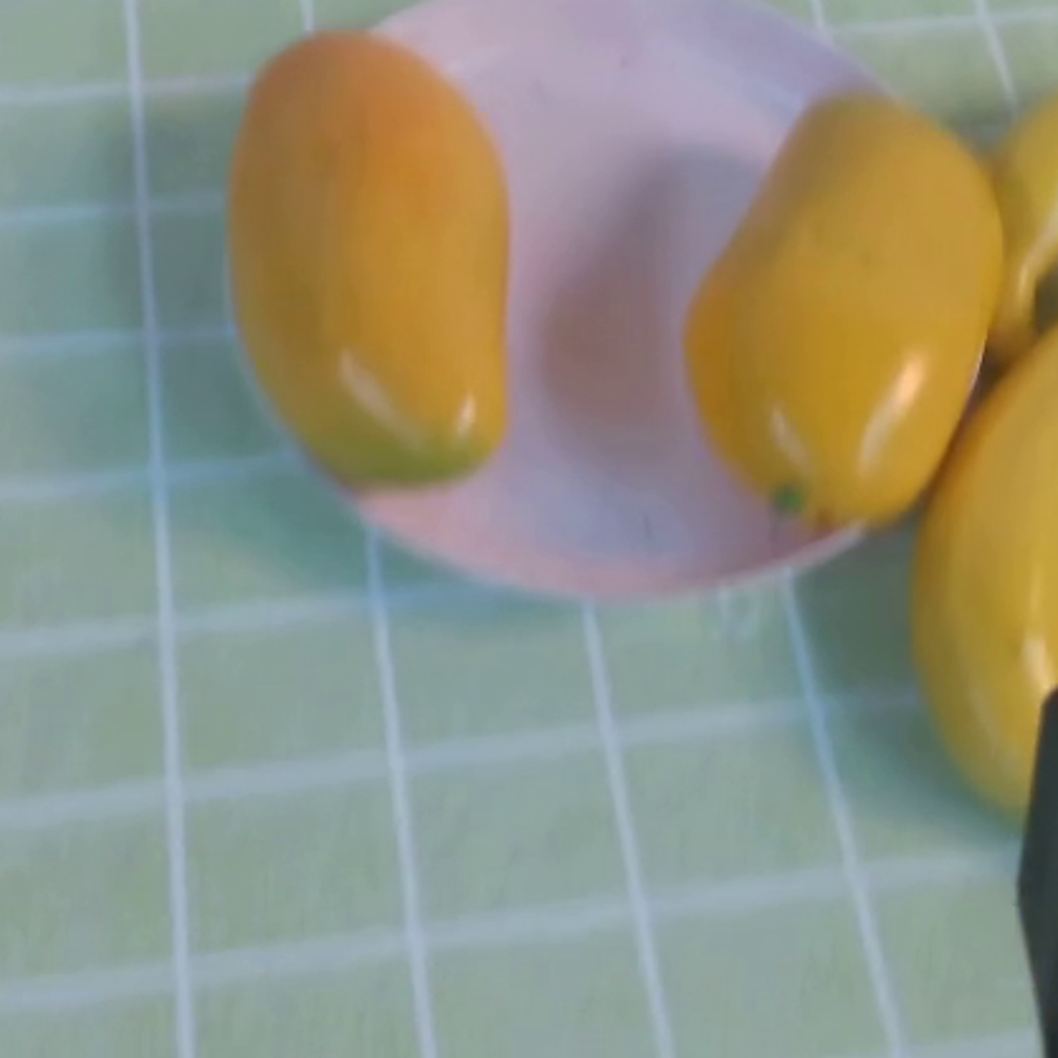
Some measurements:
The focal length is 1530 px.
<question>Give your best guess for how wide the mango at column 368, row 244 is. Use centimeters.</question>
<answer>Approximately 6.1 cm.</answer>
